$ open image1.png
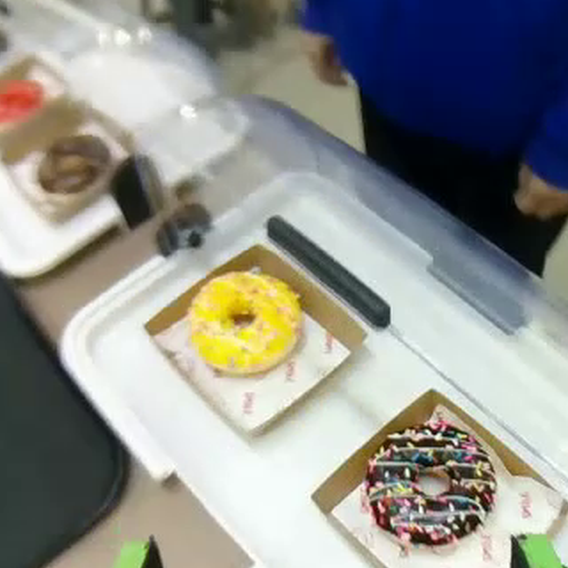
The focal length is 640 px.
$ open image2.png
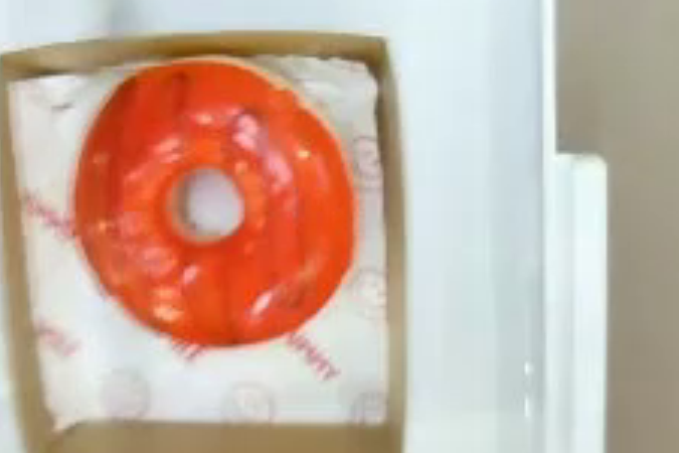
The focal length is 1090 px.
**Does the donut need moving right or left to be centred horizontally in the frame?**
Right

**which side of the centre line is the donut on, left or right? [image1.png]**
Right

